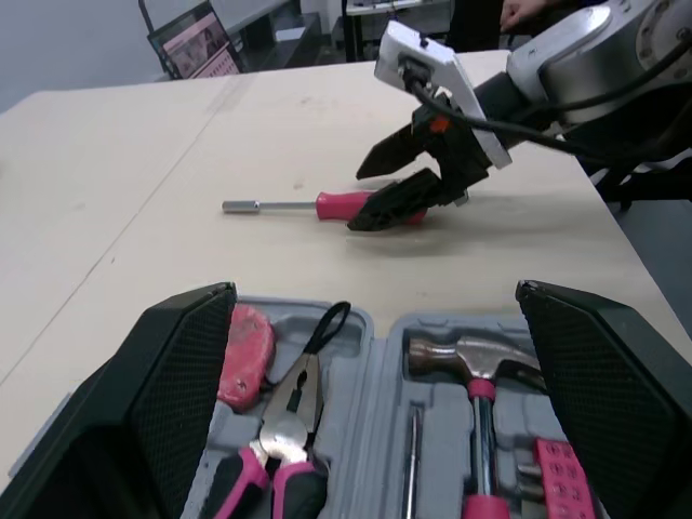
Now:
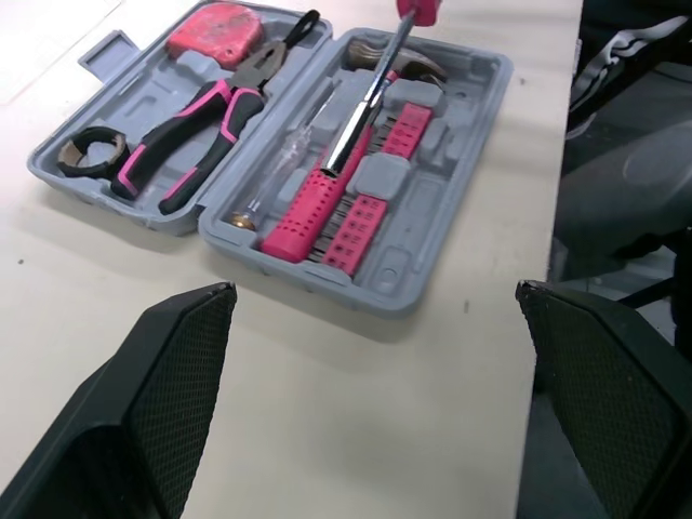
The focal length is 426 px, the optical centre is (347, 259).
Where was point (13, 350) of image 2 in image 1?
out of view
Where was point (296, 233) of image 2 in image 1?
out of view
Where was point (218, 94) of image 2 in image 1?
[252, 484]
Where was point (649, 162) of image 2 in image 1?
out of view
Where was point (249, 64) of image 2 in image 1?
[279, 405]
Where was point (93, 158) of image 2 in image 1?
out of view
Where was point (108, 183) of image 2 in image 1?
out of view
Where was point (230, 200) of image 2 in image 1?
out of view
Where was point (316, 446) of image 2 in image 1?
out of view
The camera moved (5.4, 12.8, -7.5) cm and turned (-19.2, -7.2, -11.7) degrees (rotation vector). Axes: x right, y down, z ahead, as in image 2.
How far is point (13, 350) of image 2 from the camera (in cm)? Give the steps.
Same point in image 1: out of view, so can't triangulate
Depth by eye ≈ 21.3 cm
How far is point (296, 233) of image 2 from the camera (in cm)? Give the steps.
Same point in image 1: out of view, so can't triangulate
Depth by eye ≈ 20.7 cm
